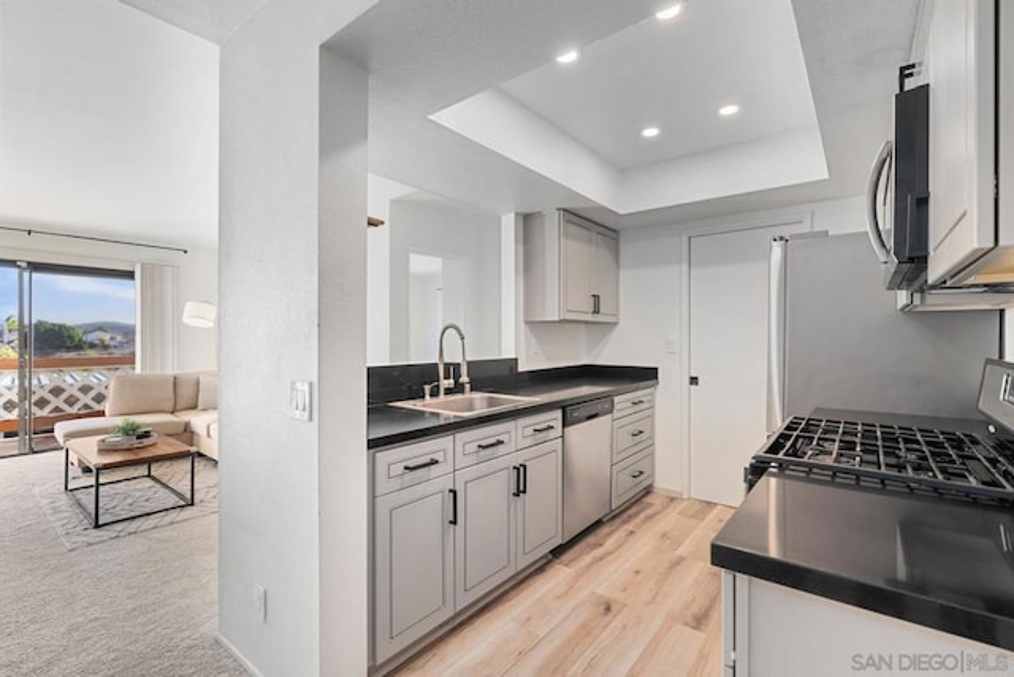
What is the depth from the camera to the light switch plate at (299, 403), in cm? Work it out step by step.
Edges: (301, 380), (301, 420)
True size across the line of sight ~ 12.4 cm
Size in pixels = 420 - 380 = 40 px
Focal length ~ 480 px
Depth = focal length * true size / size in pixels = 480 * 12.4 / 40 = 148.8 cm
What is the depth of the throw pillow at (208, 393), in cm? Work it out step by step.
Edges: (208, 372), (206, 409)
True size across the line of sight ~ 41.3 cm
Size in pixels = sqrt((208 - 206)**2 + (409 - 372)**2) = 37 px
Depth = focal length * true size / size in pixels = 480 * 41.3 / 37 = 535.8 cm
